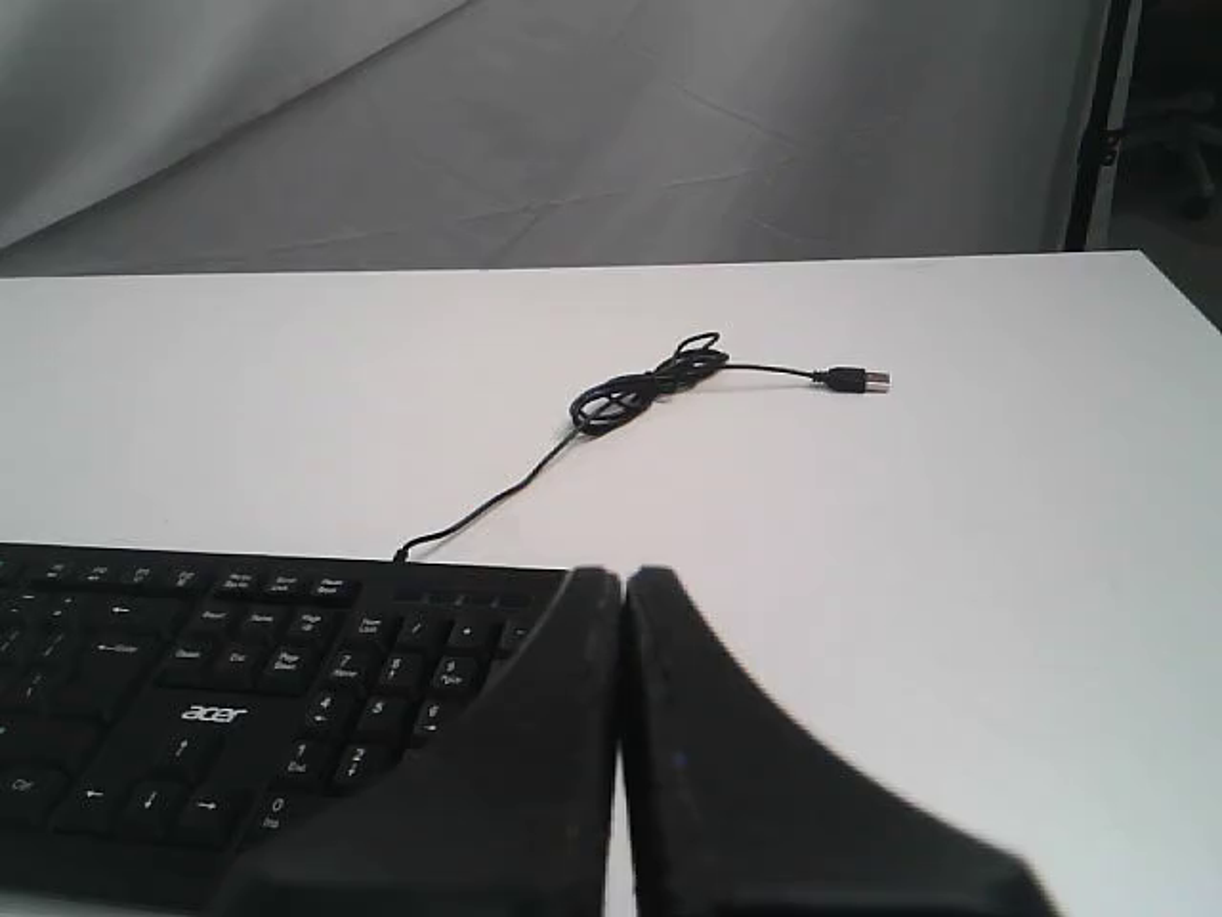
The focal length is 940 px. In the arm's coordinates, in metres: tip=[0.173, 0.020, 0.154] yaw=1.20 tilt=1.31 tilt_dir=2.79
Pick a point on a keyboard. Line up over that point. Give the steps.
Keyboard: pixel (209, 719)
Where the gripper would land: below the picture
Error right in the picture ≈ -0.148 m
Error up in the picture ≈ 0.127 m
Picture right, in the arm's axes = (cos(yaw), sin(yaw)) = (cos(1.20), sin(1.20)) = (0.362, 0.932)
Picture up, in the arm's axes = (-sin(yaw), cos(yaw)) = (-0.932, 0.362)
Move = error right × picture right + error up × picture up = -0.148 × (0.362, 0.932) + 0.127 × (-0.932, 0.362) = (-0.172, -0.092) m
New position = tip + move = (0.173, 0.020) + (-0.172, -0.092) = (0.001, -0.072) m
Length of the move = √((-0.172)² + (-0.092)²) = 0.195 m
Lined up before moving (within 0.02 m)? 0.195 ≥ 0.02, so no
